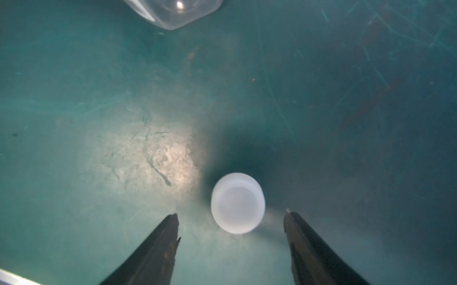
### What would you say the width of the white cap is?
4.0 centimeters.

